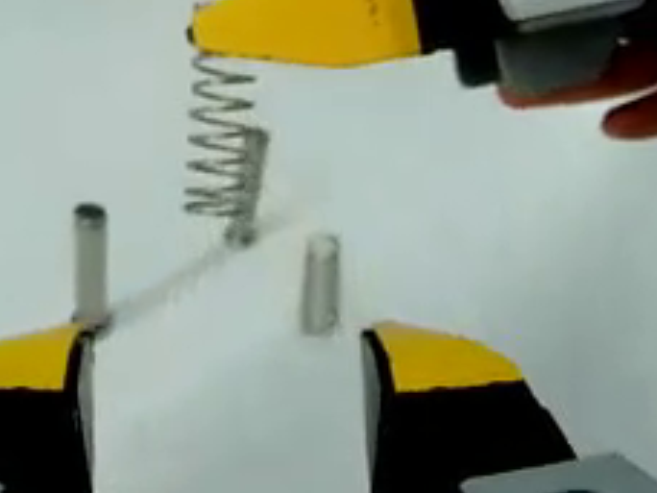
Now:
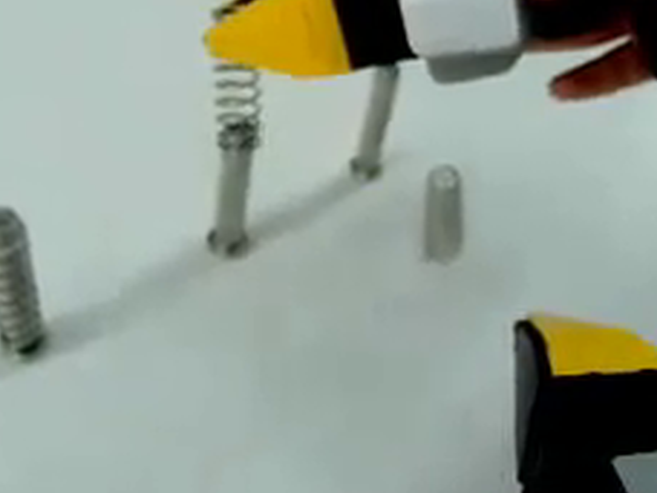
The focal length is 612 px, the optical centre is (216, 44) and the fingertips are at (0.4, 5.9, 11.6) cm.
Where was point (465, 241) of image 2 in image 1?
[344, 312]
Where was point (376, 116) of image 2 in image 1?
[249, 183]
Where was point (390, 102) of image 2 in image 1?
[260, 171]
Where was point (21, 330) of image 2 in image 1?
out of view
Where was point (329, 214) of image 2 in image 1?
[200, 287]
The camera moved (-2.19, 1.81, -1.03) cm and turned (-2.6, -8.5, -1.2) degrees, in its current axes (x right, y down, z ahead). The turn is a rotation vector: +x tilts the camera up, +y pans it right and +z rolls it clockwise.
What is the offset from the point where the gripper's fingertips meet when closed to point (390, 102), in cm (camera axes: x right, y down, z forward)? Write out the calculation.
Match in image 1: (260, 171)
Lens distortion: small
Corrected for the turn = (260, 171) rotated by (2.6, 8.5, 1.2) degrees = (350, 147)
Parallax in y = 147 - 102 = 45 px
Pixels from centre = 147 - 44 = 103 px
Depth = (focal length * move down - pixels from centre * move ahead) / parallax = (612 * 1.81 - 103 * (-1.03)) / 45 = (1107.72 - (-106.09)) / 45 = 1213.81 / 45 = 27.0 cm
Right of the camera: about 8.0 cm
Down from the camera: about 2.7 cm
From the fingertips = (right, down, depth) - fingertips = (8.0, 2.7, 27.0) - (0.4, 5.9, 11.6) = (7.6, -3.2, 15.4) cm
Between the fingers? no
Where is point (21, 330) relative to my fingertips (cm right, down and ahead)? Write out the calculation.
Match in image 1: out of view, so can't triangulate
Depth: about 17.4 cm
Right of the camera: about -6.2 cm
Down from the camera: about 9.2 cm
From the fingertips = (right, down, depth) - fingertips = (-6.2, 9.2, 17.4) - (0.4, 5.9, 11.6) = (-6.6, 3.3, 5.8) cm
Between the fingers? no
